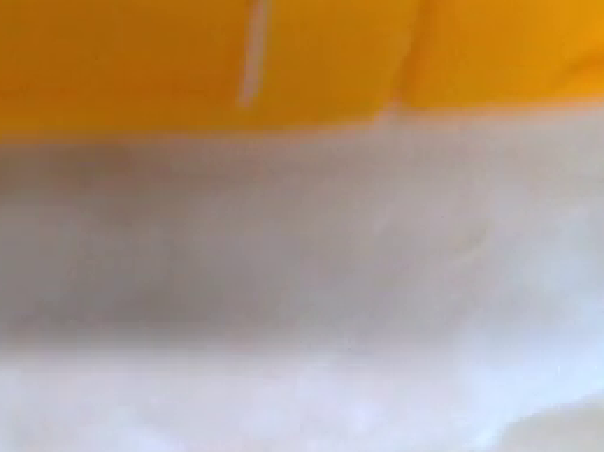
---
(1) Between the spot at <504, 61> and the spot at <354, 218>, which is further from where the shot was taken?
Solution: the spot at <354, 218>
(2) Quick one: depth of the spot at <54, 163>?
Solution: 131 millimetres
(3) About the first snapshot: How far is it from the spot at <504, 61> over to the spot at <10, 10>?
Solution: 52 millimetres
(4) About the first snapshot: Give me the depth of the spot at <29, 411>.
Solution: 133 millimetres
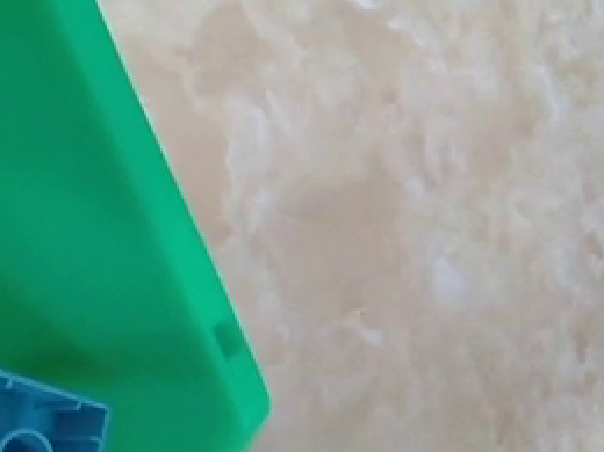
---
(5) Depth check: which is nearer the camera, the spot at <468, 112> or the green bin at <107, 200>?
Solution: the green bin at <107, 200>
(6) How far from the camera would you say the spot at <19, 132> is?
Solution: 176 millimetres
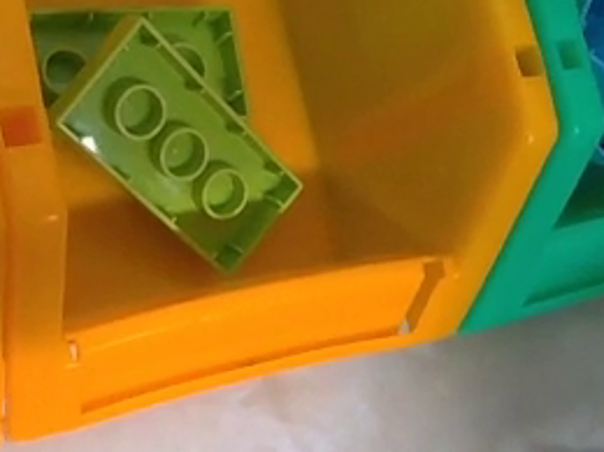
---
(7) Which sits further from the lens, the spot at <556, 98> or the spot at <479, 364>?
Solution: the spot at <479, 364>
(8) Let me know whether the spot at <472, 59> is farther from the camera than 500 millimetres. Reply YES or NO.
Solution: NO
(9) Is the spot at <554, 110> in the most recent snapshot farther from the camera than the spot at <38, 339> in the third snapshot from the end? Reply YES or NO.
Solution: YES
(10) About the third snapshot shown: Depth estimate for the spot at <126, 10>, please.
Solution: 234 millimetres
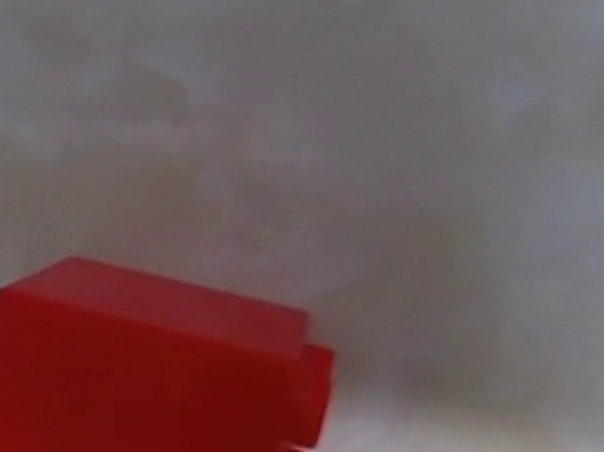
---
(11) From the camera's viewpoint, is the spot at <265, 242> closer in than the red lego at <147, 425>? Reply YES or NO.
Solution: NO
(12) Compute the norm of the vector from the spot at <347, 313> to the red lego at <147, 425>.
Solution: 40 millimetres
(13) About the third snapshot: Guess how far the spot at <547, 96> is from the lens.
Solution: 210 millimetres
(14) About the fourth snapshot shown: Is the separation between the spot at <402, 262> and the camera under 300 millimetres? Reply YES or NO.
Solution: YES
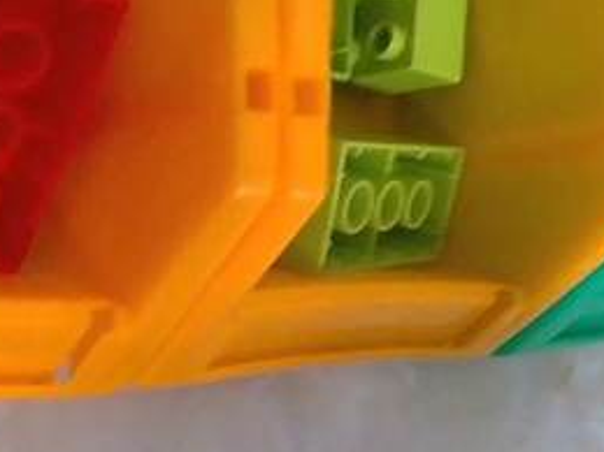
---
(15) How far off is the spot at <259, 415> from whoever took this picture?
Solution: 253 millimetres
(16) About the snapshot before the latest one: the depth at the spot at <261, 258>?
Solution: 139 millimetres
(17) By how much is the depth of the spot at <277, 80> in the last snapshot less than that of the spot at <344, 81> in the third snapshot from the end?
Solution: 102 millimetres
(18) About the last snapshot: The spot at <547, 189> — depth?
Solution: 246 millimetres
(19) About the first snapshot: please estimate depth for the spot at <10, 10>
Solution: 90 millimetres
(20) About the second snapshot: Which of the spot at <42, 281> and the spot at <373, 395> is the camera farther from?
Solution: the spot at <373, 395>
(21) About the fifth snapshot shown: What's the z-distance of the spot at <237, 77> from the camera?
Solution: 147 millimetres
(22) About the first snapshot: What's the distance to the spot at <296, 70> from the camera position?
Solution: 100 millimetres
